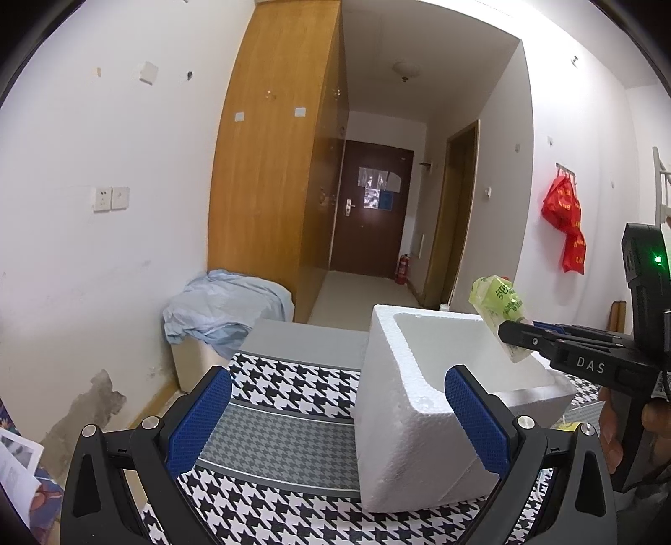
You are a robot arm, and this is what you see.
The estimated depth of pixel (x=529, y=307) from the camera is 131 cm.
Between the counter at (x=289, y=419) and the wardrobe at (x=277, y=159), the lens is nearest to the counter.
The difference in camera distance, pixel (x=219, y=330) minus pixel (x=492, y=280), is 82 cm.
